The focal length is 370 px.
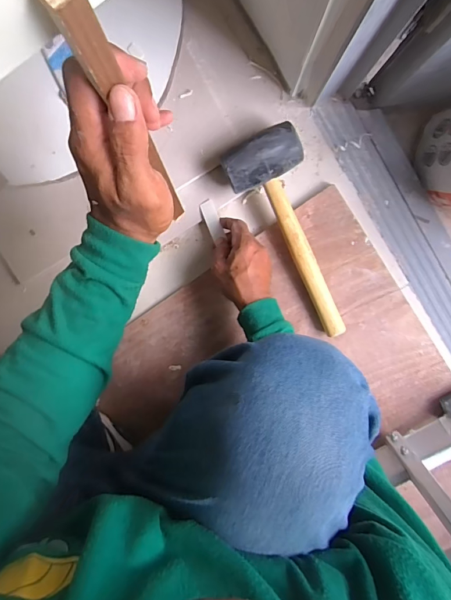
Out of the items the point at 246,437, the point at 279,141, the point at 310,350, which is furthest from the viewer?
the point at 279,141

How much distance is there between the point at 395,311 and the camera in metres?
0.619

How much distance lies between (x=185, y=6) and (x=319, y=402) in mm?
602

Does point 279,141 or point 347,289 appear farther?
point 347,289

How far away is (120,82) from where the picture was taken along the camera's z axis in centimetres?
22.8

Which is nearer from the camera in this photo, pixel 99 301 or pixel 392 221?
pixel 99 301

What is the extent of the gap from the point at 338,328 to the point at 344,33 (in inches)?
15.64

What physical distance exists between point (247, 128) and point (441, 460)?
1.975 feet

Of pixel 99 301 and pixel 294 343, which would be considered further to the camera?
pixel 99 301

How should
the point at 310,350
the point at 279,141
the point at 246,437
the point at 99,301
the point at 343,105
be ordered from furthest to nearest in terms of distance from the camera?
the point at 343,105 > the point at 279,141 > the point at 99,301 > the point at 310,350 > the point at 246,437

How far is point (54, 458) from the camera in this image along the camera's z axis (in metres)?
0.336

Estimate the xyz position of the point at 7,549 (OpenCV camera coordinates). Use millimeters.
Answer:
(-152, 174, 257)

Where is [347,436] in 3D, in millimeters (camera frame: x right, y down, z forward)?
(72, 80, 215)

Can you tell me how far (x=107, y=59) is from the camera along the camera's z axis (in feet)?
0.683

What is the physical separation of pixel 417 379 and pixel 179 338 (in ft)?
1.367

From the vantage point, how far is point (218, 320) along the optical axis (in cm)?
61.3

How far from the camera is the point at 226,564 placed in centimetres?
23.0

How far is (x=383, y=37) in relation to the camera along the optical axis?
427 mm

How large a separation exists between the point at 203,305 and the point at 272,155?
0.259 metres

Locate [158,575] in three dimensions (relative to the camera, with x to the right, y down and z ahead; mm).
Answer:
(-42, 174, 232)

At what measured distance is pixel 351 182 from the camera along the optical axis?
605 mm

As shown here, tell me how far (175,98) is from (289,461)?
547 mm

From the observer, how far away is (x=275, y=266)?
612 millimetres
